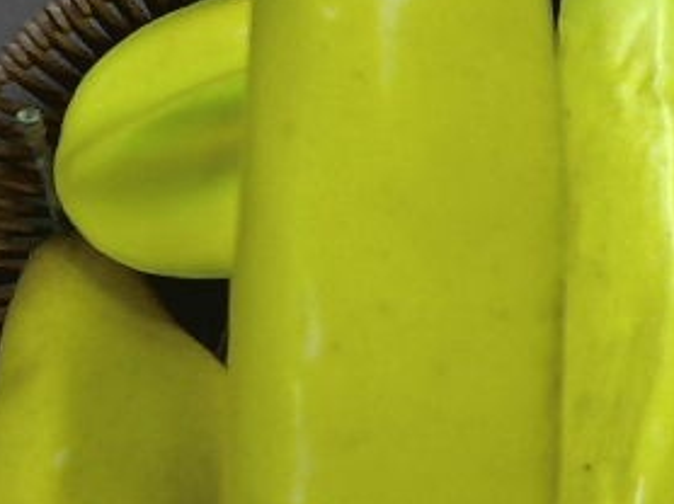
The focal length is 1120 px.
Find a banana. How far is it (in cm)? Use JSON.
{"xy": [393, 291], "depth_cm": 11.6}
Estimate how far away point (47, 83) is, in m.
0.281
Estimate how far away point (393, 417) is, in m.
0.116
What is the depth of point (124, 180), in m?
0.259
